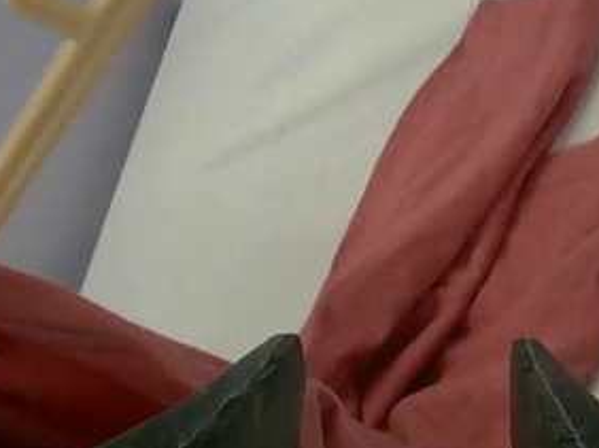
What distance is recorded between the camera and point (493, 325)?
35.9cm

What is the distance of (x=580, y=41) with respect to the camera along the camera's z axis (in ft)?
1.265

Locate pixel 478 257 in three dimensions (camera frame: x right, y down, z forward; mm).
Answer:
(84, 16, 380)

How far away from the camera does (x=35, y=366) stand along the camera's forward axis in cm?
23.5

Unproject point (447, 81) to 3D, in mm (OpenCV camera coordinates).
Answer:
(82, -78, 456)

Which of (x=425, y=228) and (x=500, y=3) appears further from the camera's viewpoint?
(x=500, y=3)

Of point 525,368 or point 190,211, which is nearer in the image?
point 525,368

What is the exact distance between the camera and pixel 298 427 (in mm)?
149

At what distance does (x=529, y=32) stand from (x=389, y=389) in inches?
7.67

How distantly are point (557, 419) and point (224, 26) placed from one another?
2.486ft

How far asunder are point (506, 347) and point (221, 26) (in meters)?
0.559

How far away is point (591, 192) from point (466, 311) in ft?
0.262

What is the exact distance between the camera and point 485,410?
0.341 m

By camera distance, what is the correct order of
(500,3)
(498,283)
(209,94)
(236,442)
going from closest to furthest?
1. (236,442)
2. (498,283)
3. (500,3)
4. (209,94)

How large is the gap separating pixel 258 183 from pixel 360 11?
0.145 m

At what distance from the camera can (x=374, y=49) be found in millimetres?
567

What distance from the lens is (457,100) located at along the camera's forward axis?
0.441m

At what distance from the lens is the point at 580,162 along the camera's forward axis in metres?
0.364

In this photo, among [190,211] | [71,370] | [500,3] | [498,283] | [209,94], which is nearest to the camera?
[71,370]

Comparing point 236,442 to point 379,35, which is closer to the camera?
point 236,442

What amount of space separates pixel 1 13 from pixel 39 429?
2.409 feet

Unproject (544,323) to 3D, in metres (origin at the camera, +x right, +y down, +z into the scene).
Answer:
(0.100, 0.041, 0.331)

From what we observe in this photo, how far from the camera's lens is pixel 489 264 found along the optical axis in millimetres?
381
